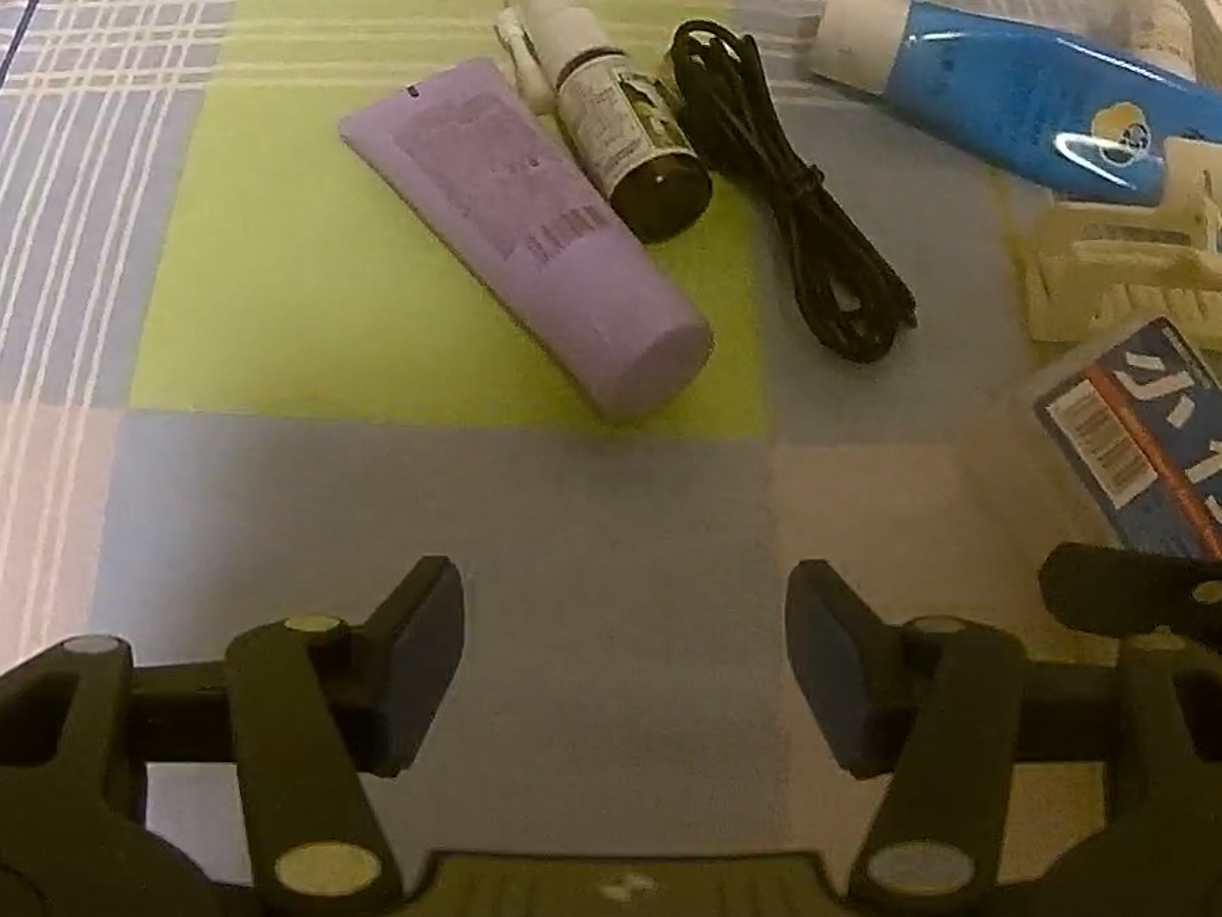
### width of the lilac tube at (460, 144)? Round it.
around 0.03 m

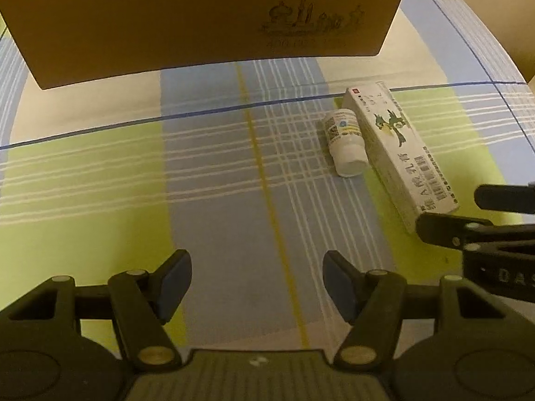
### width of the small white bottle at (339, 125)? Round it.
around 0.03 m

